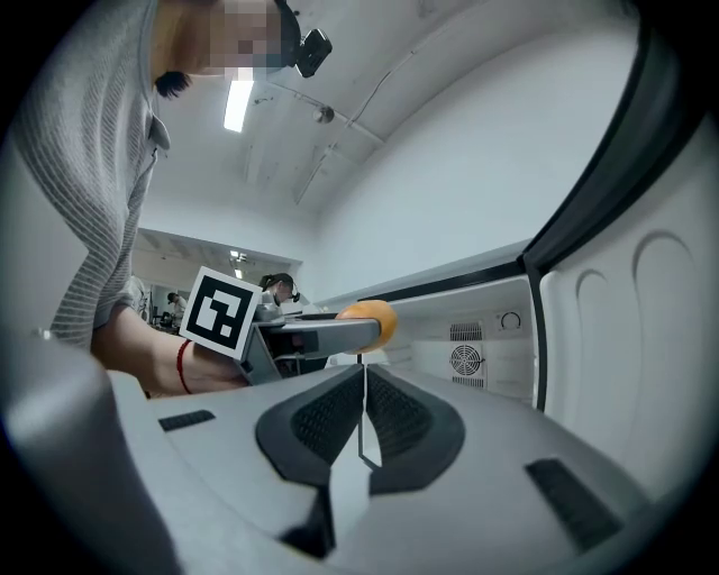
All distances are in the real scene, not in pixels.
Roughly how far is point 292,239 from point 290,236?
2.43 inches

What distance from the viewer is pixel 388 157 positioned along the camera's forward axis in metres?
1.445

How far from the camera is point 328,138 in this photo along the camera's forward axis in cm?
162.0

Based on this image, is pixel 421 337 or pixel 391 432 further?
pixel 421 337

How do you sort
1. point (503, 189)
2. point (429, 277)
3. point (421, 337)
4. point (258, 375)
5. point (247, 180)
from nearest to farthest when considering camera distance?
point (258, 375), point (421, 337), point (503, 189), point (429, 277), point (247, 180)

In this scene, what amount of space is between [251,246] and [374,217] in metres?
1.700

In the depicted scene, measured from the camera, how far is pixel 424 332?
516mm

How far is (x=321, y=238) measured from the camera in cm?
242.1

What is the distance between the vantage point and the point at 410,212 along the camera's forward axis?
1.132 metres

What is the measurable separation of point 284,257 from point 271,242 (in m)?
0.294

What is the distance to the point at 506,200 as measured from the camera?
2.053 feet

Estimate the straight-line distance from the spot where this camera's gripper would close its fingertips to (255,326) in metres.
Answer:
0.091

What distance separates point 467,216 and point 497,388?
2.684 ft

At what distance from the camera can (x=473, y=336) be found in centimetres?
38.8

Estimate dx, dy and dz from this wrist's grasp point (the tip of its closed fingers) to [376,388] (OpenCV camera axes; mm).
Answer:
(16, 11, -13)

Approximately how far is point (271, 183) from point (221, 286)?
2970 mm

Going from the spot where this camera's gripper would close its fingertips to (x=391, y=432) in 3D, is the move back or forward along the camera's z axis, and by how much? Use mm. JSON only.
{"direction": "back", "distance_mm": 31}

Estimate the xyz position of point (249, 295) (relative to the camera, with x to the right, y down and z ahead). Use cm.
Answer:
(-9.8, 1.1, 13.1)

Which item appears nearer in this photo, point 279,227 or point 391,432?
point 391,432

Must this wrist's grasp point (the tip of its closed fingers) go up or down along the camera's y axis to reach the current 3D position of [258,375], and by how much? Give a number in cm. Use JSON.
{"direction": "down", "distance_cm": 3.1}

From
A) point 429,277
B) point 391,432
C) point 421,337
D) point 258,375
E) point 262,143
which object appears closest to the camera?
point 391,432

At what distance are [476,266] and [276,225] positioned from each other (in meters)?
2.508

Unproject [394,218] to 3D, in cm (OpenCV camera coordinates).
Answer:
(24.9, -50.4, 125.5)

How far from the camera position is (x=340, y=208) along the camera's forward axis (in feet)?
6.818

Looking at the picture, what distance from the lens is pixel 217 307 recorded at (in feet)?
0.391

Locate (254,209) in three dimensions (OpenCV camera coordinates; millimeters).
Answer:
(-1571, -1076, 2110)

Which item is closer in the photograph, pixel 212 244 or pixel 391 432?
pixel 391 432
